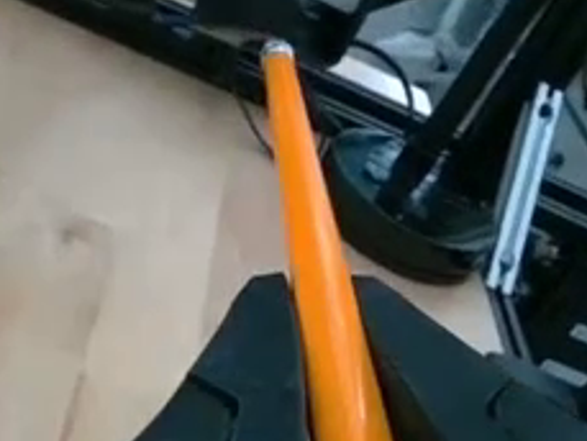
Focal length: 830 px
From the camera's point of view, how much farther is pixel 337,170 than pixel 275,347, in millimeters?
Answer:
About 449 millimetres
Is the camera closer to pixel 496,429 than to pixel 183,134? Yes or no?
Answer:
Yes
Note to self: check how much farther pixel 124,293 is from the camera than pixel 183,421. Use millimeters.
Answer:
About 321 millimetres
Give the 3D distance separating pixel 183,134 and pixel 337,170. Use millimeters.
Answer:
About 101 millimetres
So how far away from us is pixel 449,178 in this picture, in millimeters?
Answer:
About 592 millimetres
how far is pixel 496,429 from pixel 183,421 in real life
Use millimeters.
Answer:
About 25 millimetres
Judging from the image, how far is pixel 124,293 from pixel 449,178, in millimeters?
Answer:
About 284 millimetres
